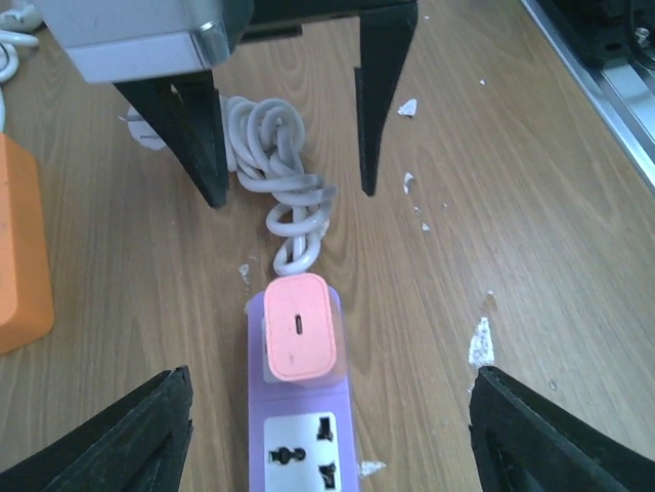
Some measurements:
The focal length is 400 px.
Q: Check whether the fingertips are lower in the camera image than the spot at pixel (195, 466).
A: No.
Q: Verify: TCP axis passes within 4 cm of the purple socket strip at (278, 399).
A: No.
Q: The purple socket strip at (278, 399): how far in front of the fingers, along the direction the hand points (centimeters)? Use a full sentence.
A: To be level with the purple socket strip at (278, 399), the gripper must still advance 7.0 cm.
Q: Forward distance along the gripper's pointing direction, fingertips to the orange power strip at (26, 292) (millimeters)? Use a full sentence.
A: Looking down the gripper's axis, the fingertips are behind the orange power strip at (26, 292) by 133 mm.
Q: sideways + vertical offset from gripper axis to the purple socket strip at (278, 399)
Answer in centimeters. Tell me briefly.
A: Move the gripper 2.3 cm left and 7.4 cm down.
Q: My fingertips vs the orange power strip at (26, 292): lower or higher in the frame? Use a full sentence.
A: In the frame, the fingertips appear lower than the orange power strip at (26, 292).
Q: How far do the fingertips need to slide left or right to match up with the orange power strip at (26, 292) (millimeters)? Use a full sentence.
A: Compared with the fingertips, the orange power strip at (26, 292) sits off to the side by 181 mm left.
